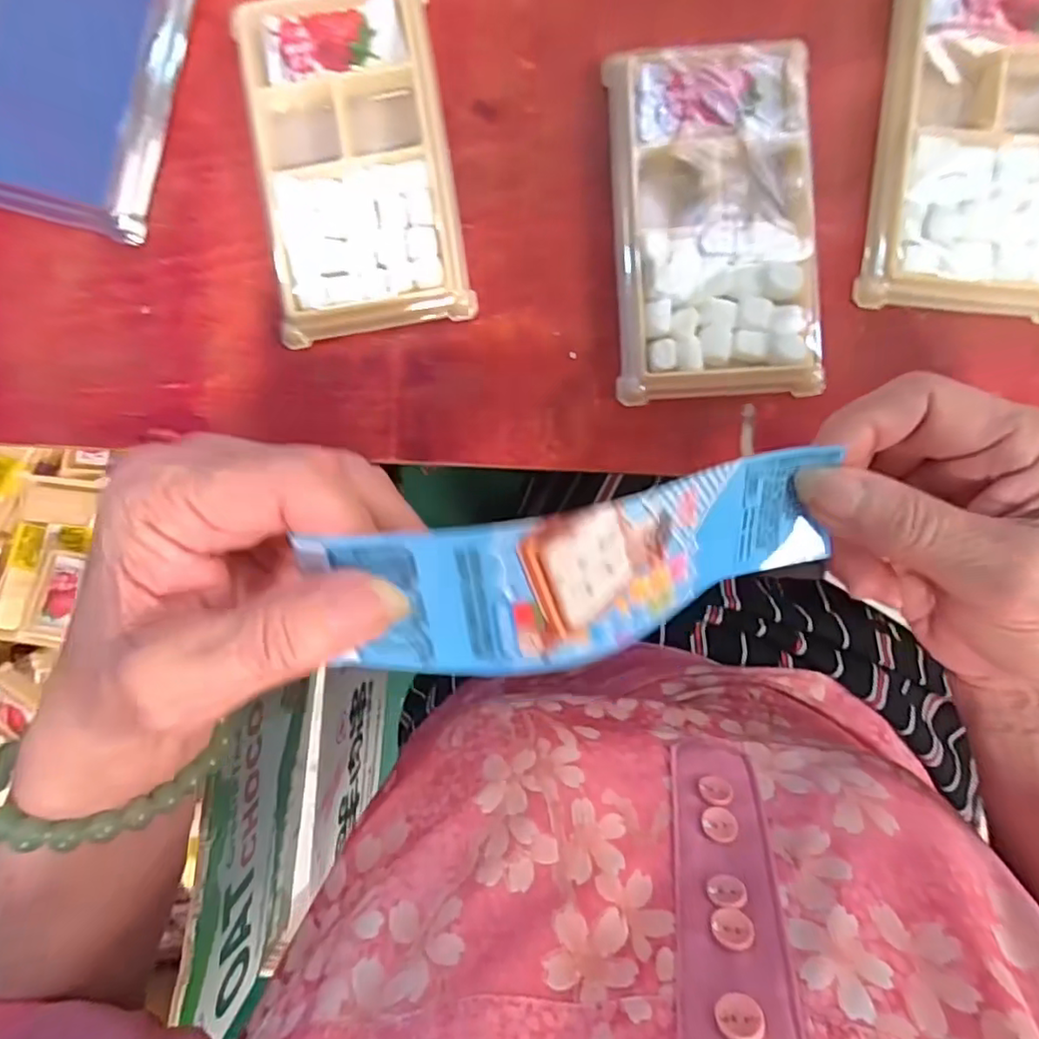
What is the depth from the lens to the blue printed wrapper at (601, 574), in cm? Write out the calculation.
Edges: (297, 560), (842, 462)
True span across the view ≈ 14.4 cm
Apparent span = √((842 − 297)² + (560 − 462)²) = 554 px
Focal length ≈ 610 px
Distance from the camera = focal length × true span ÷ apparent span = 610 × 14.4 ÷ 554 = 15.9 cm
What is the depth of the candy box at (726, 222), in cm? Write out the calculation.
Edges: (704, 45), (719, 396)
True span across the view ≈ 14.1 cm
Apparent span = √((719 − 704)² + (396 − 45)²) = 351 px
Distance from the camera = focal length × true span ÷ apparent span = 610 × 14.1 ÷ 351 = 24.5 cm
